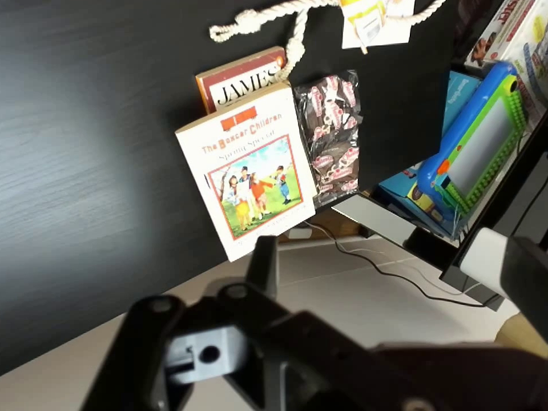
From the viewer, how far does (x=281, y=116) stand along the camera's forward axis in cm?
48.3

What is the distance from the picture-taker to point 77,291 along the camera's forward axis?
0.483 metres

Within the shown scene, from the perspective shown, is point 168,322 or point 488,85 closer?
point 168,322

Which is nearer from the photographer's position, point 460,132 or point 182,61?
point 182,61

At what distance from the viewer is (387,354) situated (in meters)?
0.090

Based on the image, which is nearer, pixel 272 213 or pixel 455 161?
pixel 272 213

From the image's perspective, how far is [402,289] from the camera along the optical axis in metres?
1.089

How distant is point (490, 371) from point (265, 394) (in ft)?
0.167

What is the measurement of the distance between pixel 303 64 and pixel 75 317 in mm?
399

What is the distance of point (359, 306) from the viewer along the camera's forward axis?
1.012m

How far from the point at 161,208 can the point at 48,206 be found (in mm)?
113

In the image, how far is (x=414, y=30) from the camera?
23.72 inches

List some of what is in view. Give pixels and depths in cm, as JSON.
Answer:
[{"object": "table", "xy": [50, 160], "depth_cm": 41.3}, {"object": "book", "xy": [192, 151], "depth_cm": 45.0}]

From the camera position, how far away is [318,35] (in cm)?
51.8

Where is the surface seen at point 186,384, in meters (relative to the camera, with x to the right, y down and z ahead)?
(-0.023, 0.048, 0.114)

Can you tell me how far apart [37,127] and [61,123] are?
0.064 feet

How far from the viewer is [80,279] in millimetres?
479

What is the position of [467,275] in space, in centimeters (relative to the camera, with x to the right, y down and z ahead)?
(39.5, 14.4, 82.4)
